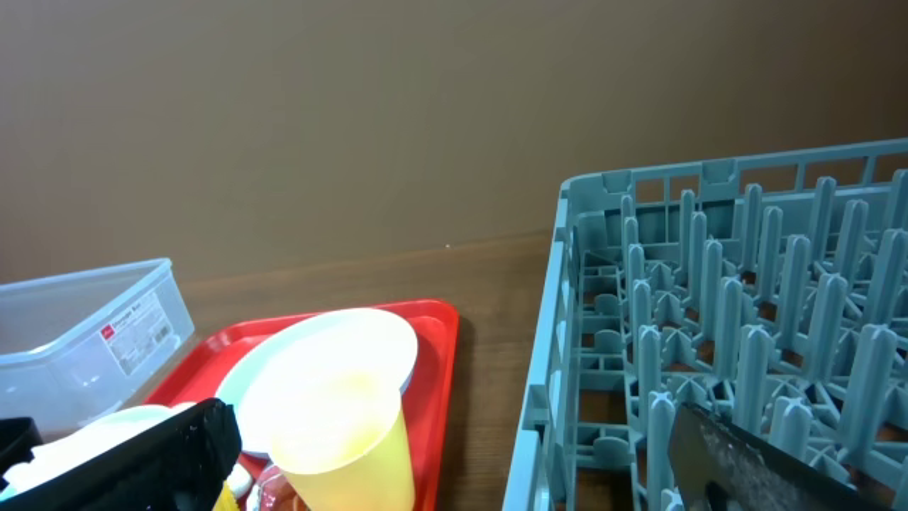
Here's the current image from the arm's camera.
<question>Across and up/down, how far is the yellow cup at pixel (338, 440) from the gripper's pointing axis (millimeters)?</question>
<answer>73 millimeters to the left; 161 millimeters down.</answer>
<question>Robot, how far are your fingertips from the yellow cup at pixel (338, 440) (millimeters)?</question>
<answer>Roughly 230 millimeters.</answer>
